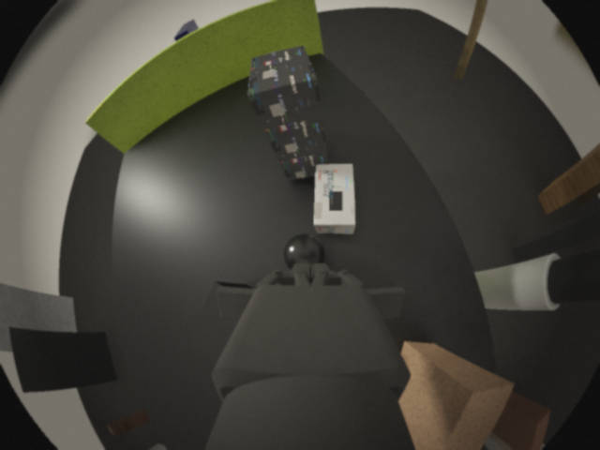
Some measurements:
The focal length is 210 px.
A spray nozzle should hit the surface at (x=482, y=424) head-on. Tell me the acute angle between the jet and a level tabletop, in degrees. 90
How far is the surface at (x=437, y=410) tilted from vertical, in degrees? 0
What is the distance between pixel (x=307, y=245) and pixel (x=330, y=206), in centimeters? 5
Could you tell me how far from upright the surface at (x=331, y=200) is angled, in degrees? 90
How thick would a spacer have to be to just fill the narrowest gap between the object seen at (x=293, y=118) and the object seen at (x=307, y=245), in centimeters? 8
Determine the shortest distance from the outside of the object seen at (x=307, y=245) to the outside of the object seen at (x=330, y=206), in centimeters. 1
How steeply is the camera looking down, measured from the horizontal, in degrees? 70
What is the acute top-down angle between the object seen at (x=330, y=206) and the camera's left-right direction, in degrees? 87
